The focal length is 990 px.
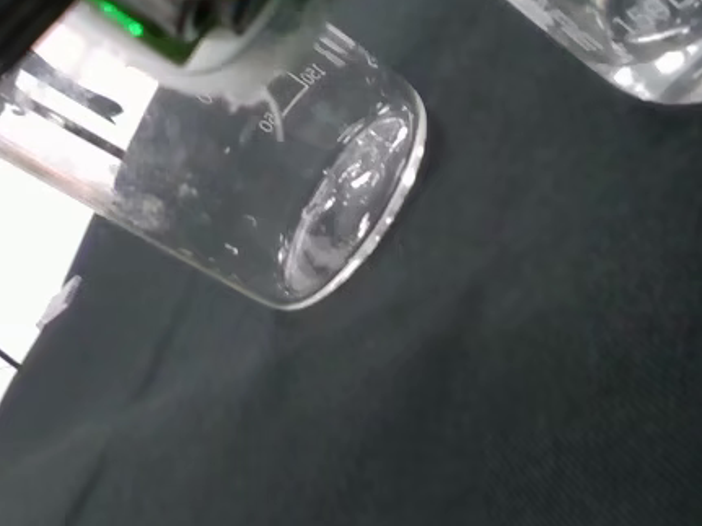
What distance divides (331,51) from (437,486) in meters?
0.108

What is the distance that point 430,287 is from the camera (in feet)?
0.602

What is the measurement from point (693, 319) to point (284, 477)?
9.7 centimetres

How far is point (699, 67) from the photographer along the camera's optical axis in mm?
136

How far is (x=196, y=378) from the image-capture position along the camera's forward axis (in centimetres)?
26.9

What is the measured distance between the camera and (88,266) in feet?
1.612

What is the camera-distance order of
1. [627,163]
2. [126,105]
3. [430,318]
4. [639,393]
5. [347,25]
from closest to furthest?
1. [639,393]
2. [627,163]
3. [430,318]
4. [126,105]
5. [347,25]

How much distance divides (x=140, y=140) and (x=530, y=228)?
0.083m

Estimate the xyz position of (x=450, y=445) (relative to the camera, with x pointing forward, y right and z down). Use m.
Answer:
(0.152, 0.015, 0.028)

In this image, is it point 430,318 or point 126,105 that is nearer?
point 430,318

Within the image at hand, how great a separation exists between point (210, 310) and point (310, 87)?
0.098 meters

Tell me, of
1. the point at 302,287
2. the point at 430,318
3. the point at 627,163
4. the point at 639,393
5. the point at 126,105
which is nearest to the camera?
the point at 639,393

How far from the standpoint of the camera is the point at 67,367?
1.353ft

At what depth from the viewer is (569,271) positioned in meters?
0.149

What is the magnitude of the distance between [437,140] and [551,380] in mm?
89

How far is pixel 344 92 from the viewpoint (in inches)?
8.55

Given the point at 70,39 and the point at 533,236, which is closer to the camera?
the point at 533,236

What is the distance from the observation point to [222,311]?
0.281 m

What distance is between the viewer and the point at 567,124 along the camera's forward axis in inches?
6.81

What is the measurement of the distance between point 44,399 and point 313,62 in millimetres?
255

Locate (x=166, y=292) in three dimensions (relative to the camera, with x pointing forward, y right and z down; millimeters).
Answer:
(344, -63, 10)

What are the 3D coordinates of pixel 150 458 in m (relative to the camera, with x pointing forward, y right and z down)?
(0.266, -0.053, 0.052)
